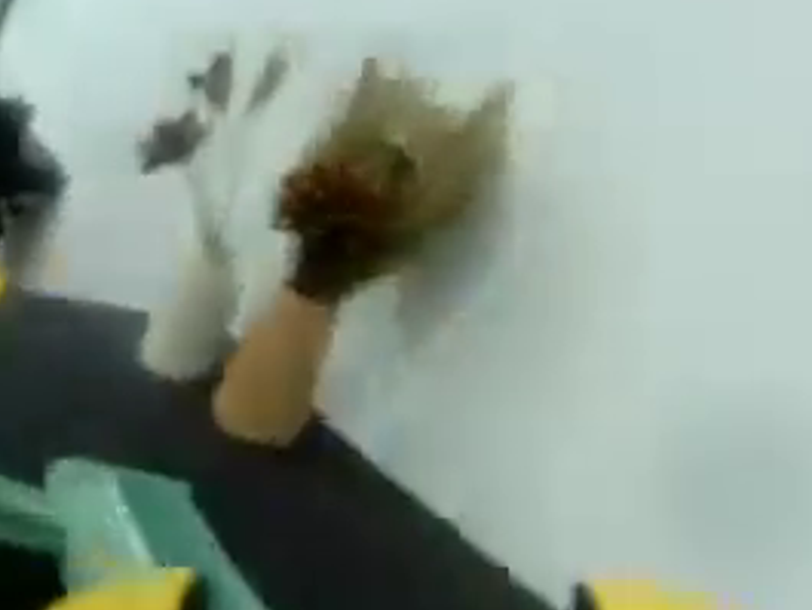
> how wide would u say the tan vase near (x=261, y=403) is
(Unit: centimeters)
7.5 centimeters
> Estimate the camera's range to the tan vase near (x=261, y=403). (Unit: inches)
21.4 inches
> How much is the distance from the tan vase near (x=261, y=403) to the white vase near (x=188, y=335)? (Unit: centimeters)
11.3 centimeters
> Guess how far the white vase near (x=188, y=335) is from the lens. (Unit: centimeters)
60.0 centimeters
